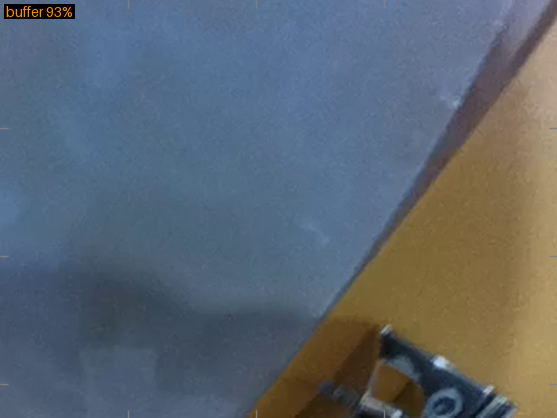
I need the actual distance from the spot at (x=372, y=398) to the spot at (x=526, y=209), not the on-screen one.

0.030 m.

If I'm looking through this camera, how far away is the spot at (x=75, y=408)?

0.074 m.

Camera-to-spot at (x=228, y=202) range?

0.065 m.

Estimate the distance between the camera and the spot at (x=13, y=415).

0.073 m.

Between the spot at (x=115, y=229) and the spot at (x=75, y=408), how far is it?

0.028 m.

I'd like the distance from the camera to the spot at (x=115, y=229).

0.064 m.

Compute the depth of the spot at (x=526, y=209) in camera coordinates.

0.068 m.

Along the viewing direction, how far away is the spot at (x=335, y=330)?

0.072 m.

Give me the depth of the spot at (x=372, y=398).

0.072 m.

